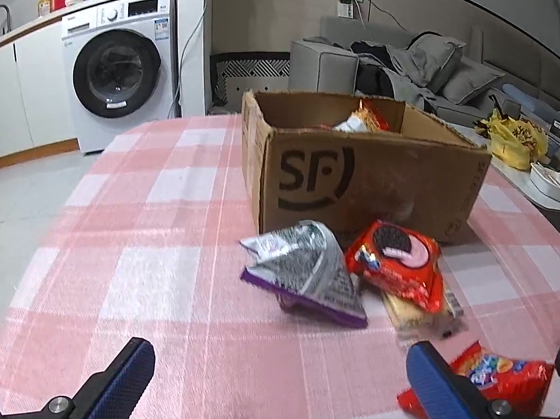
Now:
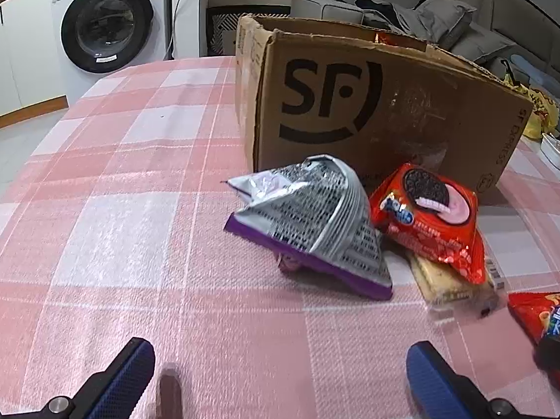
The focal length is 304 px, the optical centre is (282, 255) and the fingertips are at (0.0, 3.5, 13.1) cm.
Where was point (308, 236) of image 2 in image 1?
[299, 283]
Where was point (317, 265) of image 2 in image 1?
[307, 303]
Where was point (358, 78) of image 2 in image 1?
[335, 160]
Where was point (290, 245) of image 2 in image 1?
[287, 289]
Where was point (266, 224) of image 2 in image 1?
[269, 274]
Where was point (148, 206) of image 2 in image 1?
[176, 257]
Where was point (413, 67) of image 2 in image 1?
[380, 147]
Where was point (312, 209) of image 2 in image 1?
[301, 263]
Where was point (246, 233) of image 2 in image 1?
[255, 281]
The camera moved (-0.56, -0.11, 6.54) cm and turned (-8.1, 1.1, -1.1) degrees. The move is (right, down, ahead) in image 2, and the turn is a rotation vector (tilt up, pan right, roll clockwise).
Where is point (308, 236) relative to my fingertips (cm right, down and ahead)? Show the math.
Same point in image 1: (299, 283)
Lens distortion: small
Without the rotation = (299, 283) rotated by (8.1, -1.1, 1.1) degrees = (293, 240)
Shift in x = 293 - 308 = -15 px
Pixels from centre = 293 - 282 = 11 px
Depth = (focal length * move right - pixels from centre * move ahead) / shift = (304 * (-0.56) - 11 * 6.54) / (-15) = (-170.24 - 71.94) / (-15) = -242.18 / (-15) = 16.1 cm
Right of the camera = (x - centre x) * depth / focal length = (308 - 282) * 16.1 / 304 = 1.4 cm
Down from the camera = (y - centre y) * depth / focal length = (236 - 255) * 16.1 / 304 = -1.0 cm
From the fingertips = (right, down, depth) - fingertips = (1.4, -1.0, 16.1) - (0.0, 3.5, 13.1) = (1.4, -4.5, 3.0) cm
Between the fingers? no
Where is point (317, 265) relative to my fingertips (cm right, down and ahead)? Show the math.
Same point in image 1: (307, 303)
Lens distortion: small
Without the rotation = (307, 303) rotated by (8.1, -1.1, 1.1) degrees = (300, 260)
Shift in x = 300 - 317 = -17 px
Pixels from centre = 300 - 282 = 18 px
Depth = (focal length * move right - pixels from centre * move ahead) / shift = (304 * (-0.56) - 18 * 6.54) / (-17) = (-170.24 - 117.72) / (-17) = -287.96 / (-17) = 16.9 cm
Right of the camera = (x - centre x) * depth / focal length = (317 - 282) * 16.9 / 304 = 1.9 cm
Down from the camera = (y - centre y) * depth / focal length = (265 - 255) * 16.9 / 304 = 0.6 cm
From the fingertips = (right, down, depth) - fingertips = (1.9, 0.6, 16.9) - (0.0, 3.5, 13.1) = (1.9, -2.9, 3.8) cm
Between the fingers? no
